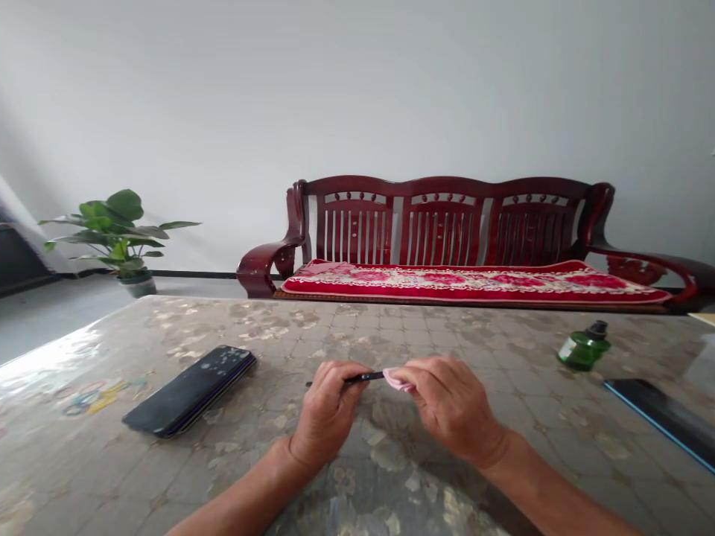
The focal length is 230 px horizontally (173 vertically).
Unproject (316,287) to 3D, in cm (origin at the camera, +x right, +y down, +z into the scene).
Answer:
(-17.2, 10.6, 99.2)

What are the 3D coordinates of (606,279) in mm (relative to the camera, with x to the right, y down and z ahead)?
(1222, 76, 1115)

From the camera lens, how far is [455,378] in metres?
0.243

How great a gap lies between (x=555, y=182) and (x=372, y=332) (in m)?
1.488

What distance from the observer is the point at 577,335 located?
419 millimetres

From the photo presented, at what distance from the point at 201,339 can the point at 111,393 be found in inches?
6.04

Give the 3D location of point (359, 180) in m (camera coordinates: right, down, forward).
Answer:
(0.008, -0.661, 1.318)

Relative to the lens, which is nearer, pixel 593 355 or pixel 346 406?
pixel 346 406

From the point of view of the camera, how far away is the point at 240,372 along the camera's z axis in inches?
16.30

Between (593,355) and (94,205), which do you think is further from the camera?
(94,205)

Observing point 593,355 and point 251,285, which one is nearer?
point 593,355

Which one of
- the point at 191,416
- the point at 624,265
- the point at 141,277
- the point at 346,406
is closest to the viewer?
the point at 346,406

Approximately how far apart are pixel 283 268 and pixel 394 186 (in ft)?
2.802

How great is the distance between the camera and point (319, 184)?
4.402ft

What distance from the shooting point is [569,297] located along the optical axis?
932mm

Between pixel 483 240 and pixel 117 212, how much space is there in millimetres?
2163

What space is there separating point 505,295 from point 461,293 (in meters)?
0.177

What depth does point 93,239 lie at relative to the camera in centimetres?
142.7

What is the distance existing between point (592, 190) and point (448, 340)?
146.7 centimetres

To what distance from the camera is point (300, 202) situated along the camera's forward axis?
1.301 meters

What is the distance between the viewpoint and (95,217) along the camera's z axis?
130.1 centimetres

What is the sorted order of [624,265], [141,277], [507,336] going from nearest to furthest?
1. [507,336]
2. [624,265]
3. [141,277]

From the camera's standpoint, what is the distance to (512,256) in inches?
52.94
